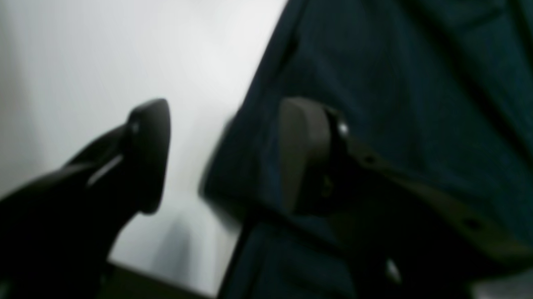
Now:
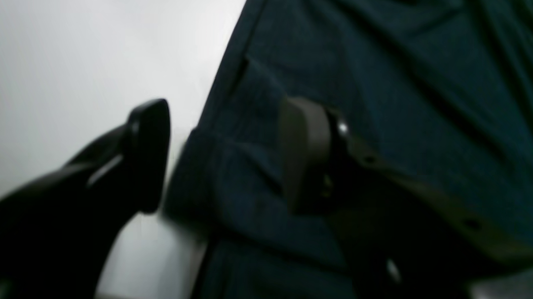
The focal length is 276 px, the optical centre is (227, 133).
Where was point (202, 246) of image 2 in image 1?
[237, 227]
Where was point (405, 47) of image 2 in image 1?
[452, 41]
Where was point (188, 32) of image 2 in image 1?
[238, 3]
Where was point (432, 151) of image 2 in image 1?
[471, 149]
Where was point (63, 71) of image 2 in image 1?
[107, 32]
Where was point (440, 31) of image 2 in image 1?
[486, 28]
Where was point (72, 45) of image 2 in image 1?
[118, 5]
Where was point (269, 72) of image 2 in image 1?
[317, 53]
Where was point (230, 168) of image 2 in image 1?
[273, 149]
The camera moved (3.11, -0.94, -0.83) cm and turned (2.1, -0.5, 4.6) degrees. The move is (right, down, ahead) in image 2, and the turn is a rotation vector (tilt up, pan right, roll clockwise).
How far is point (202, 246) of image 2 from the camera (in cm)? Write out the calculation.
Same point in image 1: (237, 227)
Lens distortion: small
Corrected for the turn = (237, 227) rotated by (-2.1, 0.5, -4.6) degrees = (248, 237)
Shift in x = 248 - 202 = 46 px
Pixels from centre = 248 - 227 = 21 px
Depth = (focal length × move right - pixels from centre × move ahead) / shift = (276 × 3.11 - 21 × (-0.83)) / 46 = (858.36 - (-17.43)) / 46 = 875.79 / 46 = 19.0 cm
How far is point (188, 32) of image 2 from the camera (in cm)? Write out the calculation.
Same point in image 1: (238, 3)
Lens distortion: small
Corrected for the turn = (238, 3) rotated by (-2.1, 0.5, -4.6) degrees = (230, 15)
Shift in x = 230 - 188 = 42 px
Pixels from centre = 230 - 227 = 3 px
Depth = (focal length × move right - pixels from centre × move ahead) / shift = (276 × 3.11 - 3 × (-0.83)) / 42 = (858.36 - (-2.49)) / 42 = 860.85 / 42 = 20.5 cm
